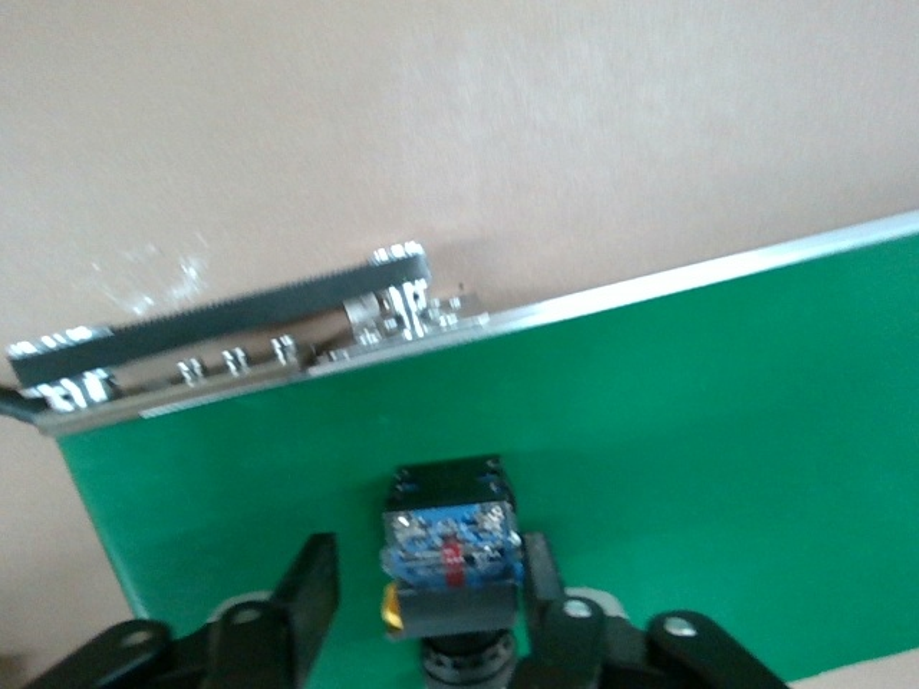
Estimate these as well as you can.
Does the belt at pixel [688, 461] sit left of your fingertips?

no

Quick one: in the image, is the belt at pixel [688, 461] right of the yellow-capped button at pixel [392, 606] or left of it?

right

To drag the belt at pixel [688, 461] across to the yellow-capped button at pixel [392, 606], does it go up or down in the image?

down

